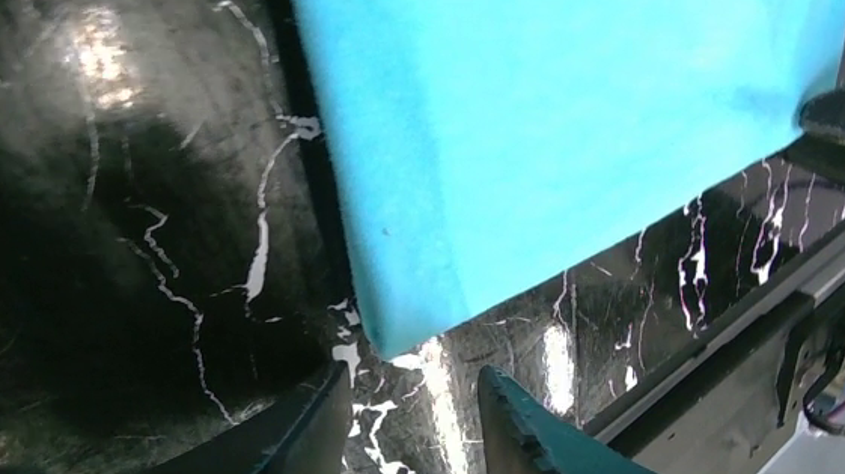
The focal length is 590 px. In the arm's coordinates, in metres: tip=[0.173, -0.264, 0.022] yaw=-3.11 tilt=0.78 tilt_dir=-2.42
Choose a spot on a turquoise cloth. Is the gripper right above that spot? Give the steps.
Turquoise cloth: at (527, 98)
Where the gripper would land: (379, 362)
Gap right in the image ≈ 0.035 m
Gap up in the image ≈ 0.068 m
Image right, in the arm's axes = (cos(yaw), sin(yaw)) = (cos(-3.11), sin(-3.11)) = (-1.000, -0.032)
Image up, in the arm's axes = (-sin(yaw), cos(yaw)) = (0.032, -1.000)
Move = gap right · image right + gap up · image up = 0.035 · (-1.000, -0.032) + 0.068 · (0.032, -1.000) = (-0.033, -0.069) m
Target = tip + move = (0.173, -0.264) + (-0.033, -0.069) = (0.140, -0.333) m
Length of the move = √((-0.033)² + (-0.069)²) = 0.076 m
Lined up (within 0.02 m)? 0.076 ≥ 0.02, so no
